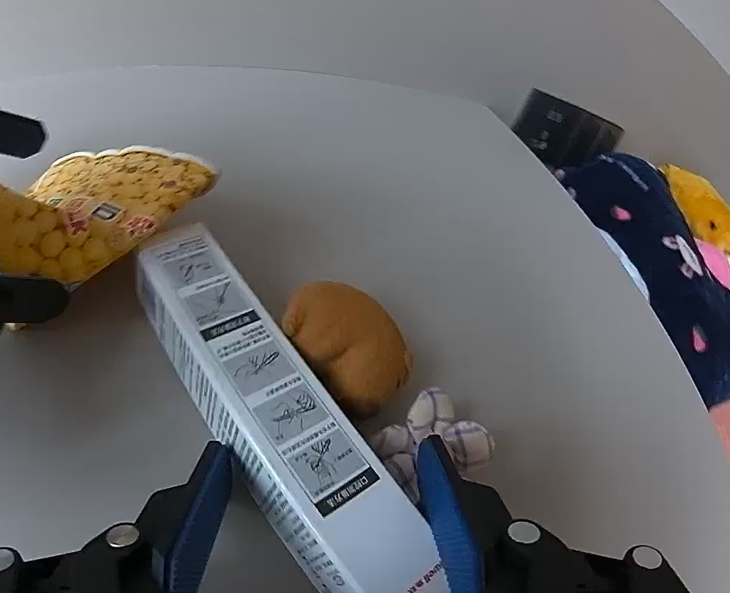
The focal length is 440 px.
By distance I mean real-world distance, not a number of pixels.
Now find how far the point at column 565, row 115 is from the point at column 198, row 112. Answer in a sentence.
A straight line from the point at column 198, row 112 to the point at column 565, row 115 would be 39.4 centimeters long.
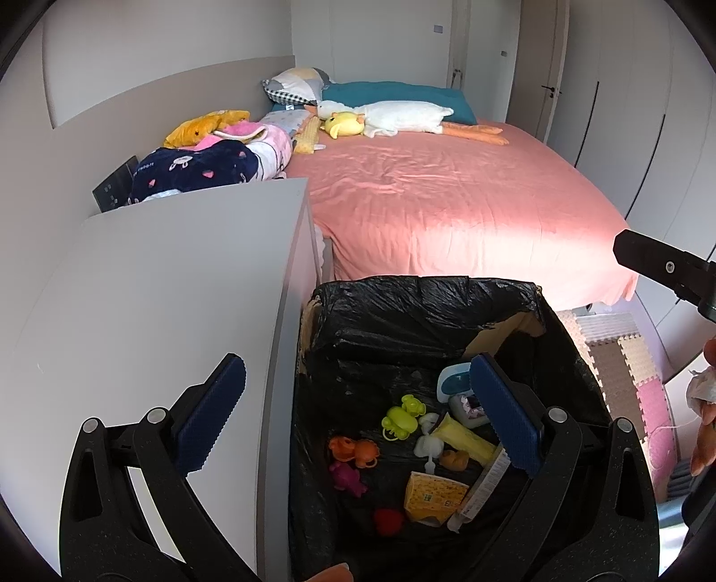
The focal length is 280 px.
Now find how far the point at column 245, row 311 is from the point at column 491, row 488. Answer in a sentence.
A straight line from the point at column 491, row 488 to the point at column 245, row 311 would be 42.1 centimeters long.
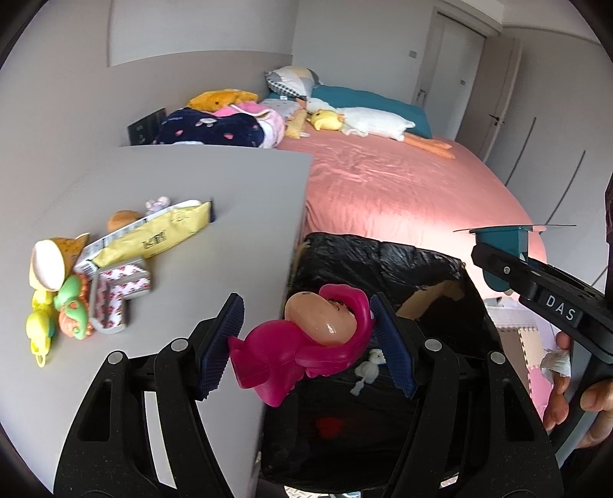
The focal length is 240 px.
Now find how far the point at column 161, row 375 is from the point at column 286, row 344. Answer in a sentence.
A straight line from the point at column 286, row 344 to the point at column 161, row 375 would be 4.8 centimeters long.
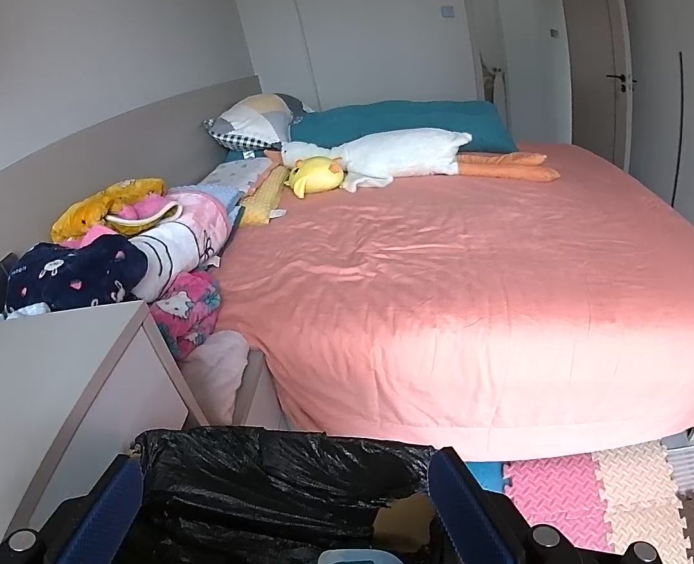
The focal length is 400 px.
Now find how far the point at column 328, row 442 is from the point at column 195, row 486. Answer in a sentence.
A straight line from the point at column 195, row 486 to the point at column 328, row 442 would be 16.6 centimeters long.
